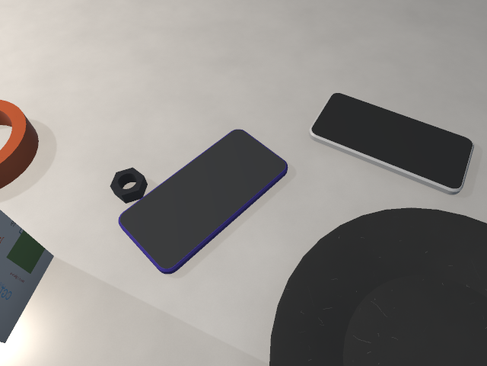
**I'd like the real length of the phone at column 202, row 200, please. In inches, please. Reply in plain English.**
Estimated 5.6 inches.

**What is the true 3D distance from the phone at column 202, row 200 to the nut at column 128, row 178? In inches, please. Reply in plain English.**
About 2.8 inches, straight-line.

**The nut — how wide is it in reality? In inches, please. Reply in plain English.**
I'd estimate 1.1 inches.

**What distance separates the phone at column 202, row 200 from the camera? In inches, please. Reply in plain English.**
Looks like 12.0 inches.

